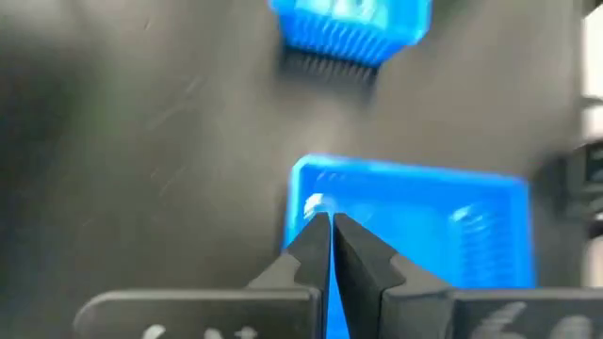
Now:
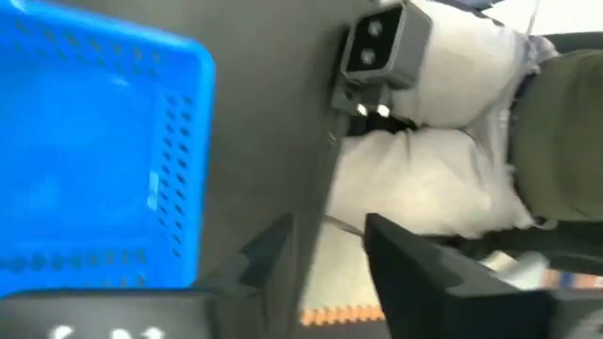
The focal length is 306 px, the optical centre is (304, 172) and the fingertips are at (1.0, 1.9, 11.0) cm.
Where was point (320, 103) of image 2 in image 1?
[550, 216]
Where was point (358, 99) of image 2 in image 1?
[596, 207]
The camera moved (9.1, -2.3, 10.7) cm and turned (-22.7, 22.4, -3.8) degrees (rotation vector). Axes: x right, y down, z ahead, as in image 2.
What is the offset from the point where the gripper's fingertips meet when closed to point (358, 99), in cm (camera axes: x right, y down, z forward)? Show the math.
Match in image 1: (596, 207)
Lens distortion: small
With the camera's turn undone = (596, 207) rotated by (22.7, -22.4, 3.8) degrees = (428, 100)
Disparity in x = 428 - 358 = 70 px
Pixels from centre = 428 - 304 = 124 px
Depth = (focal length * move right - pixels from centre * move ahead) / disparity = (306 * 9.1 - 124 * 10.7) / 70 = (2784.6 - 1326.8) / 70 = 1457.8 / 70 = 20.8 cm
Right of the camera = (x - centre x) * depth / focal length = (358 - 304) * 20.8 / 306 = 3.7 cm
Down from the camera = (y - centre y) * depth / focal length = (99 - 172) * 20.8 / 306 = -5.0 cm
From the fingertips = (right, down, depth) - fingertips = (3.7, -5.0, 20.8) - (1.0, 1.9, 11.0) = (2.7, -6.9, 9.8) cm
Between the fingers? no
